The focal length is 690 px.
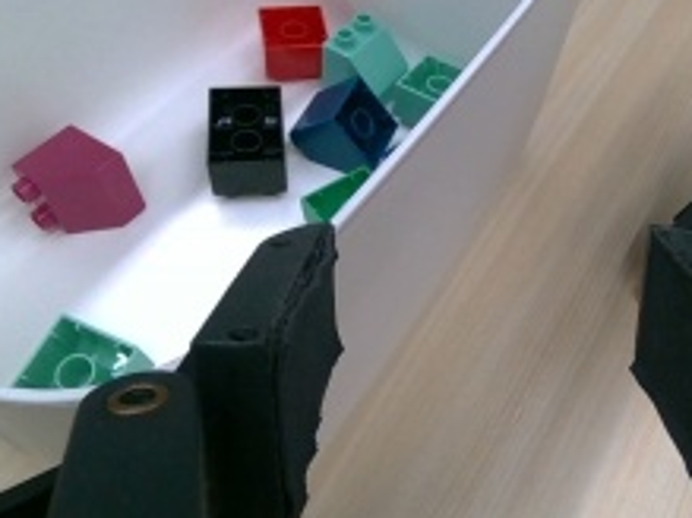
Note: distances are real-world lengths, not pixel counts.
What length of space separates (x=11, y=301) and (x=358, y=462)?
146 mm

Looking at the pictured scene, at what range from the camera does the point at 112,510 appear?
57 millimetres

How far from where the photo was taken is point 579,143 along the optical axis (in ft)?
1.10

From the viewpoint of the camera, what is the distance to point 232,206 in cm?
30.7

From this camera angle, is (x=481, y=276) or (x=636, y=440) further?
(x=481, y=276)

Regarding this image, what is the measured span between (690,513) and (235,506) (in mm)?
218

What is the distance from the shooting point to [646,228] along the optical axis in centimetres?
30.7

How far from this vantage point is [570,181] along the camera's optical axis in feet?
1.06

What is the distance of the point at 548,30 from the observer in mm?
206

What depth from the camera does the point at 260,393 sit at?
7.4 centimetres

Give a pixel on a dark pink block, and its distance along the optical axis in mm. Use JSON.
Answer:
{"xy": [83, 178], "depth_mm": 276}

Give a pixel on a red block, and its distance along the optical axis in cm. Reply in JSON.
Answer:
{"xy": [289, 42], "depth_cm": 33.7}

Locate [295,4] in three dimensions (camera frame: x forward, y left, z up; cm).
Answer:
(36.7, 2.6, 13.5)

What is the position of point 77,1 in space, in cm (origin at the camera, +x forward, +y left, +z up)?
(28.5, 10.5, 10.3)

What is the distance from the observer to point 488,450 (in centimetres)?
25.1

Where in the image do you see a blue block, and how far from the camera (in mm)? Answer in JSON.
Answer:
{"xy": [339, 124], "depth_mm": 300}

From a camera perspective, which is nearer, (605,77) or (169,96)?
(169,96)

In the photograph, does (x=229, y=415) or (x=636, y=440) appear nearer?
(x=229, y=415)

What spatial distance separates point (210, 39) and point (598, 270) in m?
0.22

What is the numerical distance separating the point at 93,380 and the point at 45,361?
1.8 centimetres

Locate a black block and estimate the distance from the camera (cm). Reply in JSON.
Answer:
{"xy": [244, 143], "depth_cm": 30.0}
